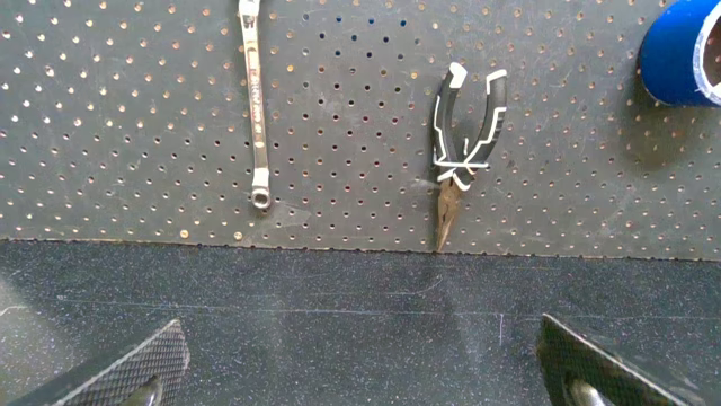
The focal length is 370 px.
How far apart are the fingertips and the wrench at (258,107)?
24.6 cm.
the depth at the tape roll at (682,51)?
26.8 cm.
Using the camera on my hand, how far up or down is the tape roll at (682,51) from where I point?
Up 5.5 cm.
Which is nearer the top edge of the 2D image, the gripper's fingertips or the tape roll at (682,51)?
The tape roll at (682,51).
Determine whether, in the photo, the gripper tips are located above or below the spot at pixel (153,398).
Above.
